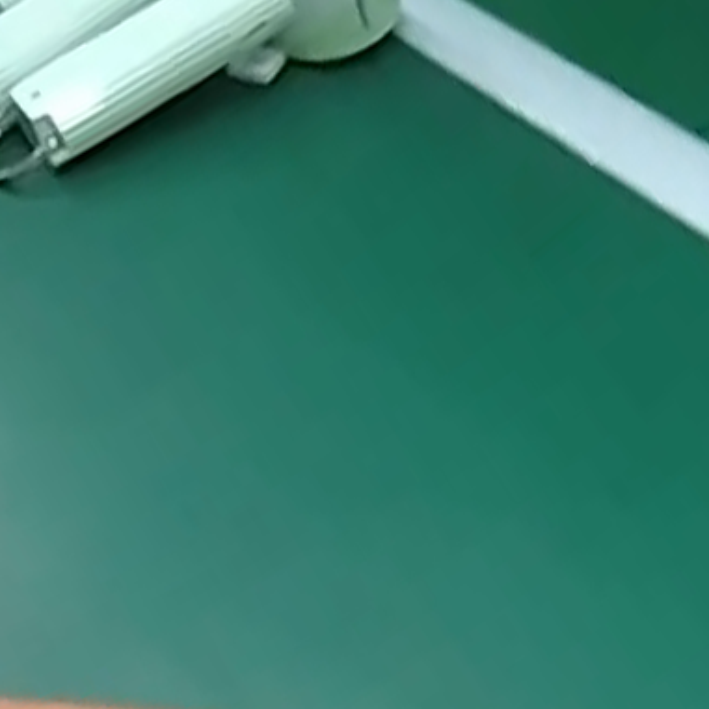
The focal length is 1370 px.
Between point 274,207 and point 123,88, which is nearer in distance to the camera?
point 123,88

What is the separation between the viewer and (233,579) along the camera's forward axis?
711 millimetres

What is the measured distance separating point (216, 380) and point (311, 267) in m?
0.07

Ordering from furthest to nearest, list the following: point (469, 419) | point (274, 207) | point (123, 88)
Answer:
point (469, 419) → point (274, 207) → point (123, 88)

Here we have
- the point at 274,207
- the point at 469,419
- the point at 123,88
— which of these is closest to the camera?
the point at 123,88

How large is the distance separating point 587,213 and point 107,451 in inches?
10.16

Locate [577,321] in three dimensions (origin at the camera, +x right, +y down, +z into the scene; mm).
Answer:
(111, -17, 680)

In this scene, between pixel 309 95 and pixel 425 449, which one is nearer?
pixel 309 95

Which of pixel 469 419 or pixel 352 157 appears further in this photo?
pixel 469 419

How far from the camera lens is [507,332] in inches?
26.97

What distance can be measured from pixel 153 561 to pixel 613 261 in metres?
0.28

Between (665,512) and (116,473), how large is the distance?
27.6 centimetres

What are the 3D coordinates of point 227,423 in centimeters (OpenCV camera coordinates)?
(-6.4, 3.5, 68.7)

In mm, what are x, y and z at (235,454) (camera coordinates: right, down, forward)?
(-60, 51, 688)

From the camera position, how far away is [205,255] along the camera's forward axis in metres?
0.63

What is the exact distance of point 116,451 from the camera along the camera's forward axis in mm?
667

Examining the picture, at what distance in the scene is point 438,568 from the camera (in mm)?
726

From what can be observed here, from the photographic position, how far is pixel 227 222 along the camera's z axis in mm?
634

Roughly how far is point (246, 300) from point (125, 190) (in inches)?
3.97

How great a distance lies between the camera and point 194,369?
658 millimetres

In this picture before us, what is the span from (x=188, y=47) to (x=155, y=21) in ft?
0.08

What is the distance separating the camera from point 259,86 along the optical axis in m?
0.62

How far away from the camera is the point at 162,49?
1.886 feet
